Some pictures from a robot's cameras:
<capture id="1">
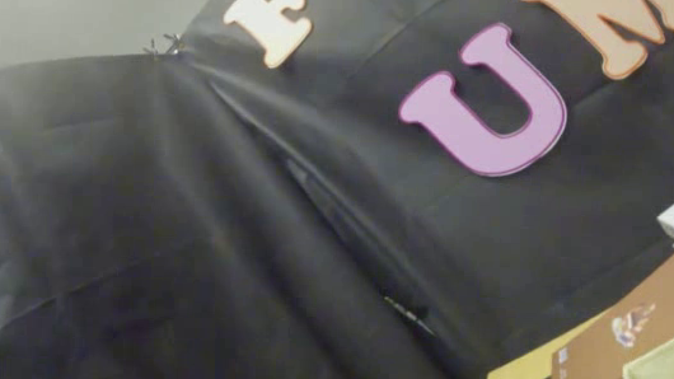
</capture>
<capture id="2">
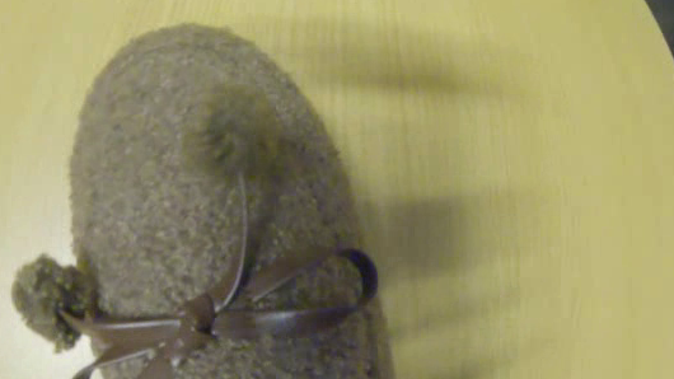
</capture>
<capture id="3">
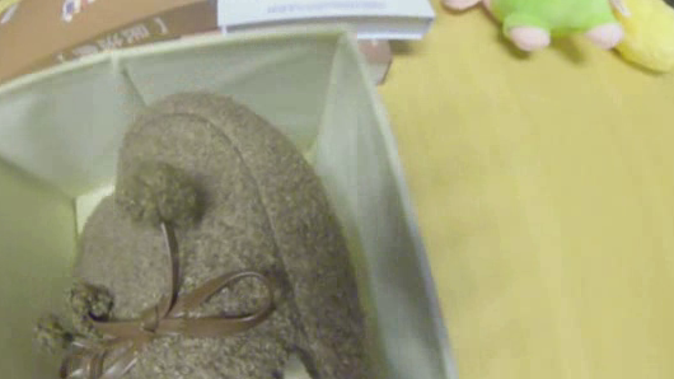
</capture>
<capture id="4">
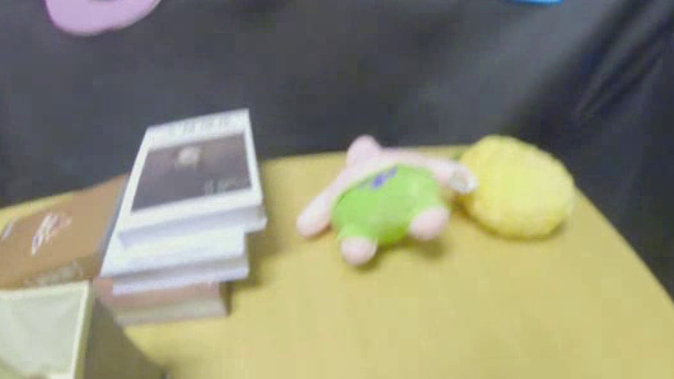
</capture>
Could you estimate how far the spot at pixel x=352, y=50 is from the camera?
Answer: The camera is 77.3 centimeters from the spot at pixel x=352, y=50.
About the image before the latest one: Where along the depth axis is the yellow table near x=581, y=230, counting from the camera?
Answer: It's 34.0 centimeters away.
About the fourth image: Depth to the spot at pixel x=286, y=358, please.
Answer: Depth: 39.1 centimeters.
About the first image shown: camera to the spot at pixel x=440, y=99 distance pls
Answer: About 89.5 centimeters from the camera.
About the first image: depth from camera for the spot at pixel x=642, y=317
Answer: Its depth is about 41.8 centimeters.
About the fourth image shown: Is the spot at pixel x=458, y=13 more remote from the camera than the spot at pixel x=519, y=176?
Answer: Yes.
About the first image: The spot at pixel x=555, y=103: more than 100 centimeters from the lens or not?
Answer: No.
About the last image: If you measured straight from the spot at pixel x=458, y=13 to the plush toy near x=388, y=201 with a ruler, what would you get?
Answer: Around 51.9 centimeters.
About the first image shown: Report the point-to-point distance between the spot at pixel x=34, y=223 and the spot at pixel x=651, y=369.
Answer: My estimate is 88.0 centimeters.
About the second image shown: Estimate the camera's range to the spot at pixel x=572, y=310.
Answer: Approximately 19.3 centimeters.
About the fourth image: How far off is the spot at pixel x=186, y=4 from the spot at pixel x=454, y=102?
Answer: It's about 58.0 centimeters.
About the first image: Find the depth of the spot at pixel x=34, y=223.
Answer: Somewhere near 60.4 centimeters.
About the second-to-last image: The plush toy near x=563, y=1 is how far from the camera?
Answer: Its depth is about 34.6 centimeters.
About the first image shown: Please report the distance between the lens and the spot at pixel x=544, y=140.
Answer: 79.8 centimeters from the camera.
